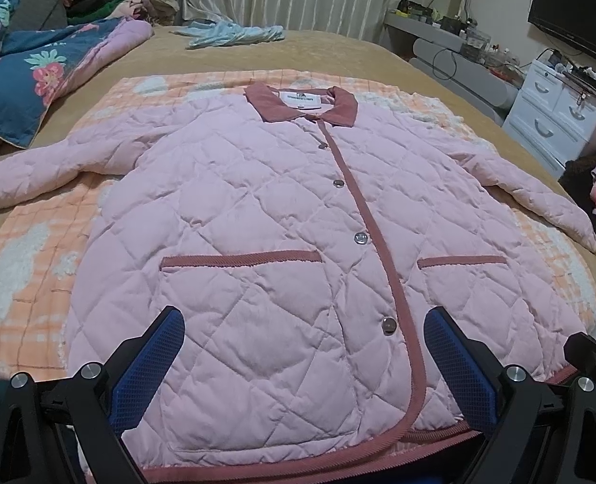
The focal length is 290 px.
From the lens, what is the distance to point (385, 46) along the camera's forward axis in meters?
2.53

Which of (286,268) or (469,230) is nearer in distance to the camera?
(286,268)

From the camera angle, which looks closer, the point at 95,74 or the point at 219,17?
the point at 95,74

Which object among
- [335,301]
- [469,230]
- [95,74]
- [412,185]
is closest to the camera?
[335,301]

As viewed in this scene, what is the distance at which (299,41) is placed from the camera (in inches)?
47.07

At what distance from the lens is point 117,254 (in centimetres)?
22.8

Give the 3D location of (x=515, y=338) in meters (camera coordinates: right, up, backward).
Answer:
(0.231, -0.106, -0.237)

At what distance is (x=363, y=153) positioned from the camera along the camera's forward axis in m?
0.45

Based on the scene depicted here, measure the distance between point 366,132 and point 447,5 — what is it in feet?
10.08

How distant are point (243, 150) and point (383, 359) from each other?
322mm

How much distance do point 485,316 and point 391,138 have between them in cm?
37.1

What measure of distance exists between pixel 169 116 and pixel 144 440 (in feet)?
1.55

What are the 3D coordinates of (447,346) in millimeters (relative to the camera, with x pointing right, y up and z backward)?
(51, -37, -88)

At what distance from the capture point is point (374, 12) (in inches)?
86.54

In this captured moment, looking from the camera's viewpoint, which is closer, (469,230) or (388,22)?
(469,230)

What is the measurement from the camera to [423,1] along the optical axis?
2.11 metres

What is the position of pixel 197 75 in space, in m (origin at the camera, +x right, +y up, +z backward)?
(-0.279, 0.455, -0.680)

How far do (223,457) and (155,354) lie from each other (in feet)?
0.49

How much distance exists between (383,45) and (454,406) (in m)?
3.31

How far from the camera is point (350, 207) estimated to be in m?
0.34

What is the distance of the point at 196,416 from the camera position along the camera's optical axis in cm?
17.7

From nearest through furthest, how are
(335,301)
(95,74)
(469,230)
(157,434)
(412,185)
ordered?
(157,434) → (335,301) → (469,230) → (412,185) → (95,74)

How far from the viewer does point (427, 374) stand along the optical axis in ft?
0.72
